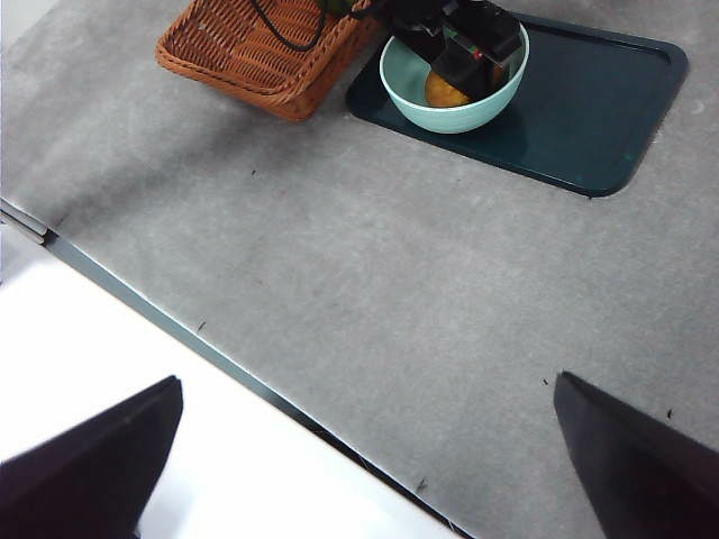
Query: how far is the teal-green bowl @ (449, 116) in front of gripper along the direction its pointing
Report lengths in inches.
Result: 12.2 inches
Query: what correction lines the end effector up with the plate @ (607, 112)? horizontal and vertical
Report lengths in inches.
Result: right by 7.7 inches; up by 1.6 inches
Query: In the wrist-mounted camera's picture, how far above or below the tool's aim does the orange-brown fruit @ (440, 91) appear, in inches?
Result: up by 2.2 inches
Query: which direction should the robot hand go, and how much, to face the teal-green bowl @ (449, 116) straight on
Report lengths in inches.
Result: right by 2.5 inches; up by 1.5 inches
Query: Is the orange-brown fruit @ (440, 91) left or right of the robot hand?
Result: right
